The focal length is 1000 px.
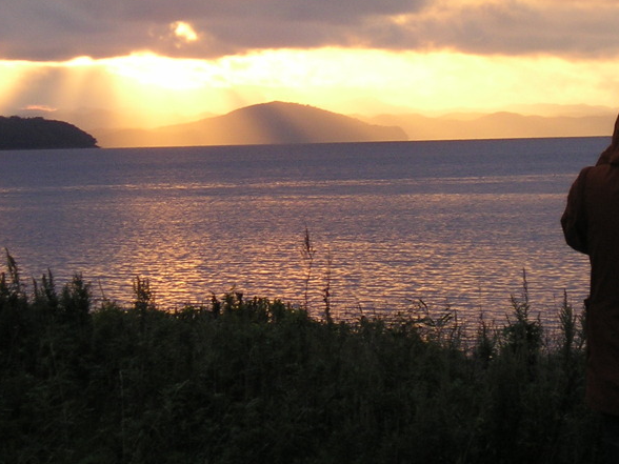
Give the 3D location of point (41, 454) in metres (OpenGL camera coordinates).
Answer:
(-1.87, -1.55, -7.23)

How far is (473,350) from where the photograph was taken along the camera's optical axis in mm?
8592

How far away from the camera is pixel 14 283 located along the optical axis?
10.1 m

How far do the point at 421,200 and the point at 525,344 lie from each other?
71.4 metres

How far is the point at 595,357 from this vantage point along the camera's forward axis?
360 cm

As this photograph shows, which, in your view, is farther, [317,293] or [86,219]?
[86,219]

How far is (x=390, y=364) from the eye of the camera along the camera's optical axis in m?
7.69

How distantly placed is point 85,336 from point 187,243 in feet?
129

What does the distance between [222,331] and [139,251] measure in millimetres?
35976

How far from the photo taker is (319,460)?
6442mm

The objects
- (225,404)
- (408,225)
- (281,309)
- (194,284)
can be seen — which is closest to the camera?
(225,404)

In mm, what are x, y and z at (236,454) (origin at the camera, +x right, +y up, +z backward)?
(-484, -1481, -6808)

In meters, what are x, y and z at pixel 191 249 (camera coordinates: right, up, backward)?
(-5.23, -0.78, -44.96)

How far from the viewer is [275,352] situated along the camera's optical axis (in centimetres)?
815

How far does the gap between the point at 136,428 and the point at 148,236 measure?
1805 inches

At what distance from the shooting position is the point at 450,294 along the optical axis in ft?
89.7

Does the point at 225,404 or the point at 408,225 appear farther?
the point at 408,225

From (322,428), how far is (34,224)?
59229 millimetres

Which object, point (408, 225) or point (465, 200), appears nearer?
point (408, 225)

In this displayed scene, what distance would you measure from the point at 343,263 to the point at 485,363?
28496mm

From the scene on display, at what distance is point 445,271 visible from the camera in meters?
32.8

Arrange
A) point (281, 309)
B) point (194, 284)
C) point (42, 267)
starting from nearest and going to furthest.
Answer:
point (281, 309) → point (194, 284) → point (42, 267)

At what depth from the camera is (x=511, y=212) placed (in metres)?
62.5
